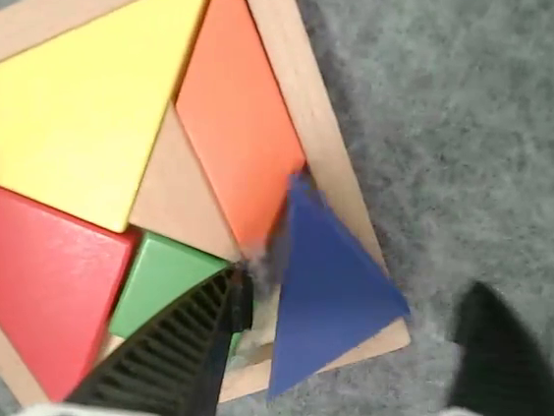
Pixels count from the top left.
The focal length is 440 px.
By my estimate, the spot at column 102, row 193 is 12 centimetres from the camera.
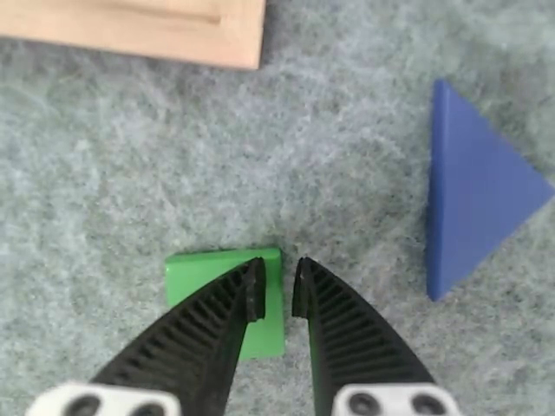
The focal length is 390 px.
By my estimate, the spot at column 161, row 107 is 11 centimetres from the camera.
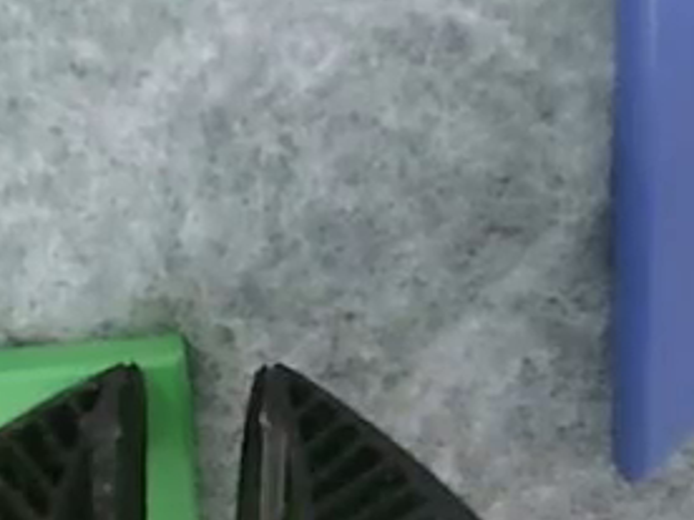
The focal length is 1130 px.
By my estimate, the spot at column 214, row 357 is 13 centimetres from the camera.
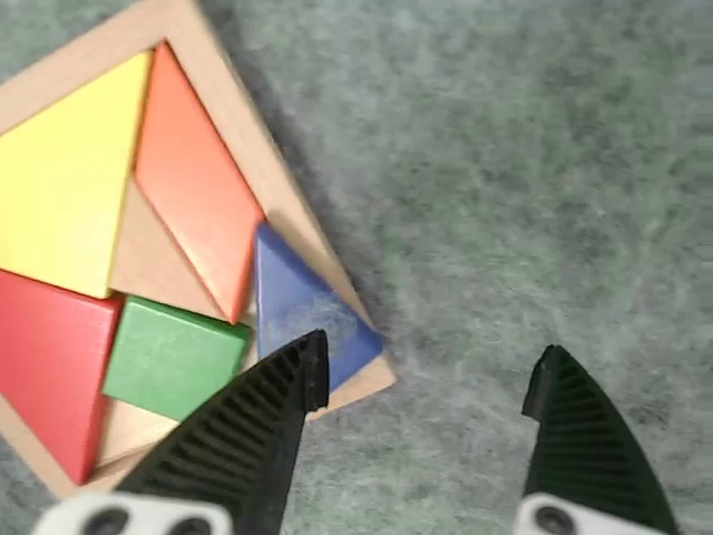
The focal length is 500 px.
By my estimate, the spot at column 696, row 373 is 16 centimetres from the camera.
